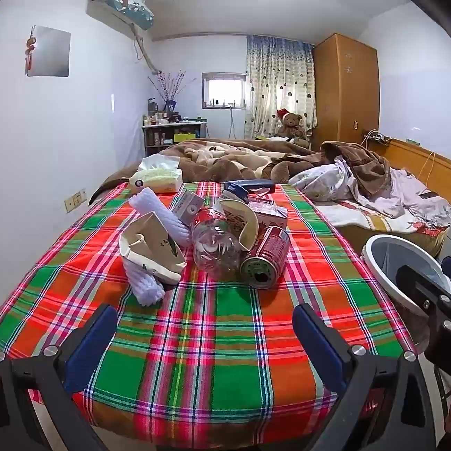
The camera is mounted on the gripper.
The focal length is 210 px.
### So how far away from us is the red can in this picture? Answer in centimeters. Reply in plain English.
Roughly 24.2 centimetres.

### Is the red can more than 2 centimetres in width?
Yes.

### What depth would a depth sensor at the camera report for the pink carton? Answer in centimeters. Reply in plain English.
About 33.6 centimetres from the camera.

